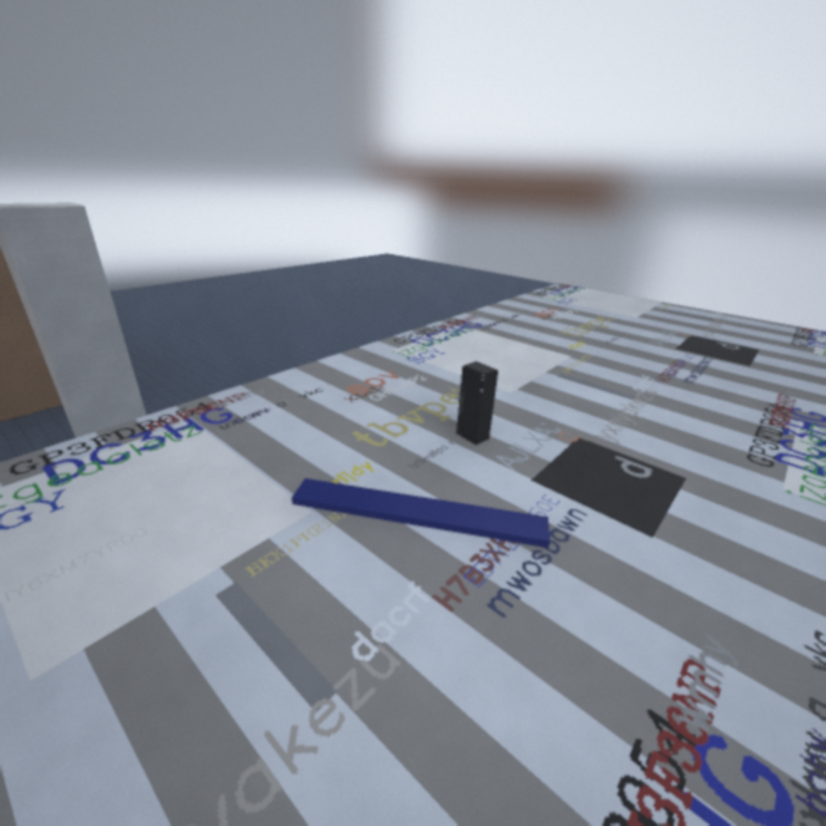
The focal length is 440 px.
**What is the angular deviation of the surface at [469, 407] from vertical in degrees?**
0

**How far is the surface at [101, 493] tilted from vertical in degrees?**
90

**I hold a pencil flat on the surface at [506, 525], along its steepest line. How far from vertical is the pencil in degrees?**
89

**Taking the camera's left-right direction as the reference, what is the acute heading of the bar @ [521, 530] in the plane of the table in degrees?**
12

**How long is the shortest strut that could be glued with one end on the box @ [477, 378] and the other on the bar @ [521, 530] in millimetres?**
69

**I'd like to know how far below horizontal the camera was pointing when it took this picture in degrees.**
29

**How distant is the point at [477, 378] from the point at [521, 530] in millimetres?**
103

